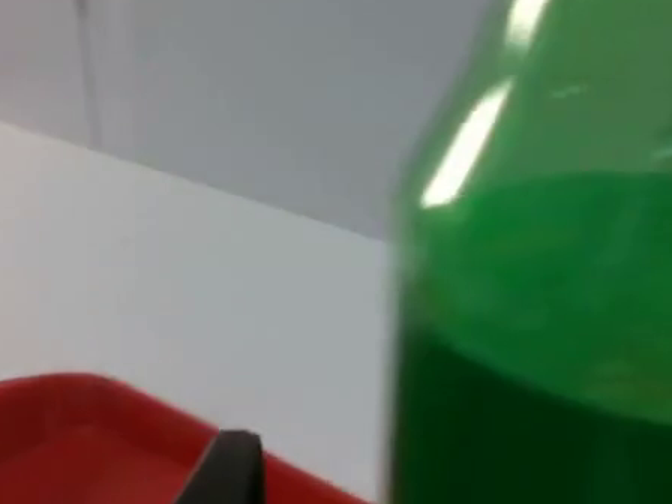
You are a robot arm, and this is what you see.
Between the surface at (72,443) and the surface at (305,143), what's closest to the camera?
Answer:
the surface at (72,443)
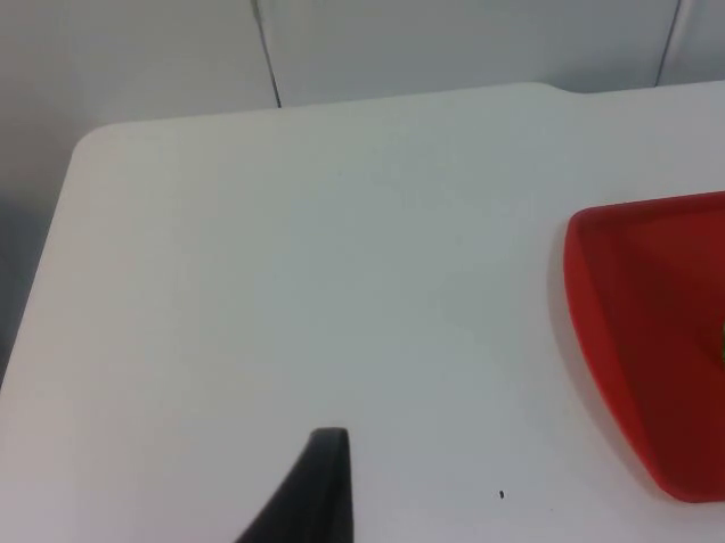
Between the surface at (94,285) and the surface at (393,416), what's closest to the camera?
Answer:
the surface at (393,416)
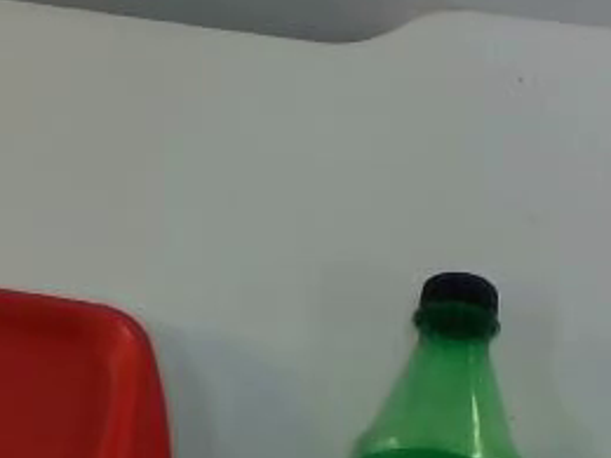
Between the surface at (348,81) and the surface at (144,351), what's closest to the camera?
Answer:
the surface at (144,351)
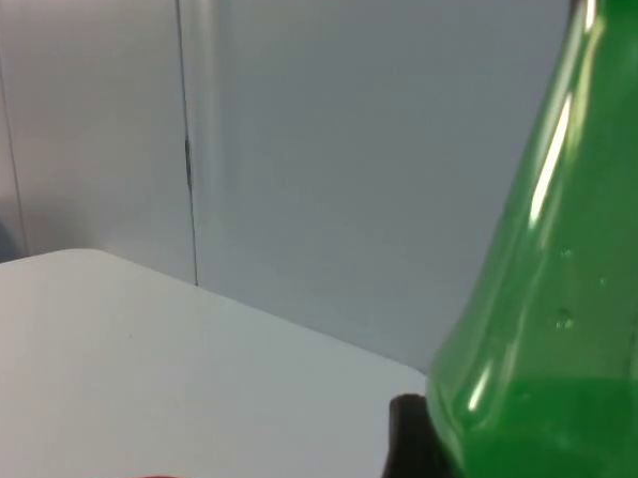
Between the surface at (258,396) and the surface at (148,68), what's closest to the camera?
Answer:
the surface at (258,396)
